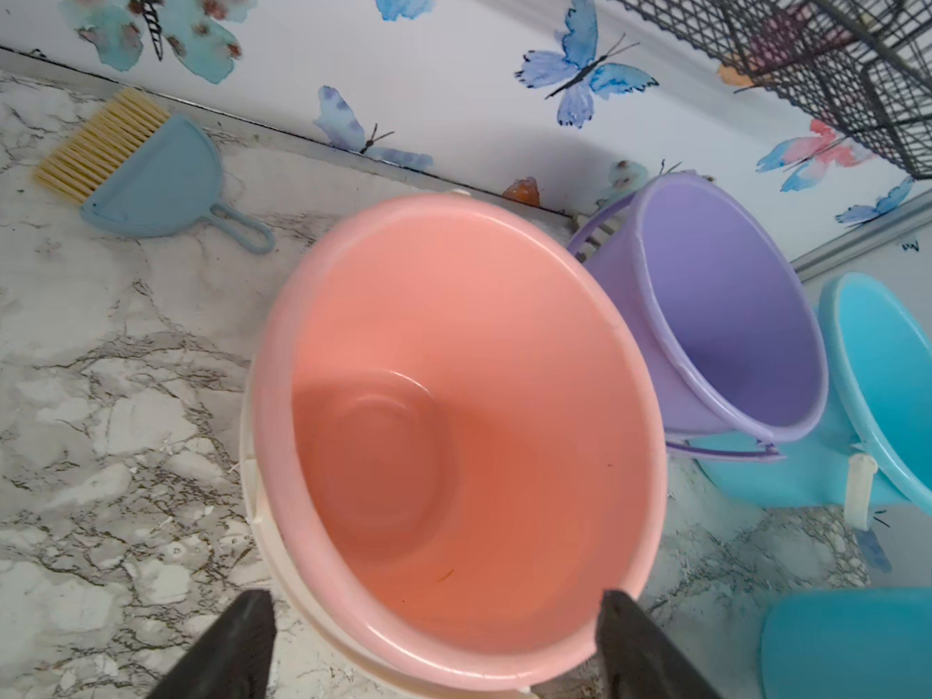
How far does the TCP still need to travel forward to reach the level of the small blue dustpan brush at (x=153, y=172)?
32.7cm.
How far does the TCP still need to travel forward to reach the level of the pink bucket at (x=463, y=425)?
25.7cm.
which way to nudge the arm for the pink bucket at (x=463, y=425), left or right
Right.
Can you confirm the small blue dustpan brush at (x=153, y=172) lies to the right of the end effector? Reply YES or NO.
NO.
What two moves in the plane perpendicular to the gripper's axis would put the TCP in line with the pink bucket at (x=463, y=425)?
Right: 3.0cm; down: 14.5cm.
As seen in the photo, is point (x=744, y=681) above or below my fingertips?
Below.
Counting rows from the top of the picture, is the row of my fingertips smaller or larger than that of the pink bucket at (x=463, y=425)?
Larger.
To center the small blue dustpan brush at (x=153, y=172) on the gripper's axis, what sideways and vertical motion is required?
Left: 21.9cm; up: 3.5cm.
